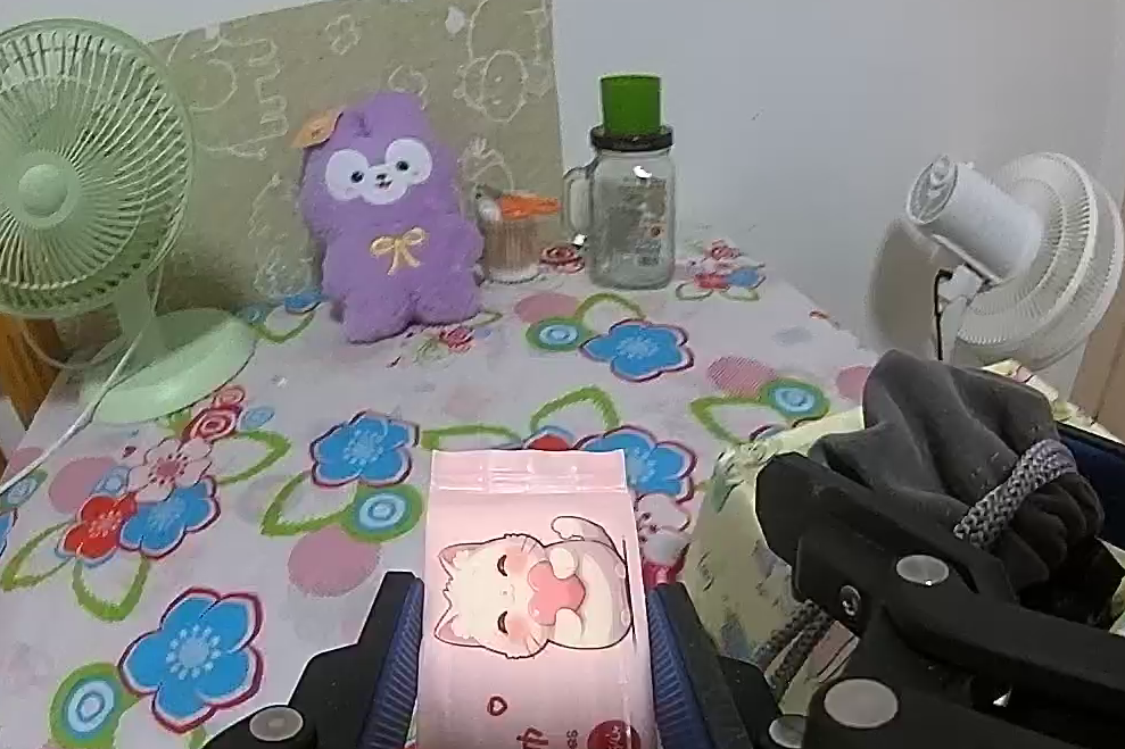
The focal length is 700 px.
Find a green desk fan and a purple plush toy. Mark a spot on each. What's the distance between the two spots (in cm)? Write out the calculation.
Green desk fan: at (50, 172), depth ≈ 34.7 cm
Purple plush toy: at (379, 202), depth ≈ 54.3 cm
Gap in the image plane ≈ 18.1 cm
Depth gap = 54.3 - 34.7 = 19.6 cm
Total distance = √(gap in the image plane² + depth gap²) = √(18.1² + 19.6²) = 26.7 cm
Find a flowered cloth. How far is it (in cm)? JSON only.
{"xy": [151, 592], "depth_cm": 35.1}
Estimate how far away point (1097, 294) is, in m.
0.57
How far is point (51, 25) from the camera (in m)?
0.31
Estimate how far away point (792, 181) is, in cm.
75.3
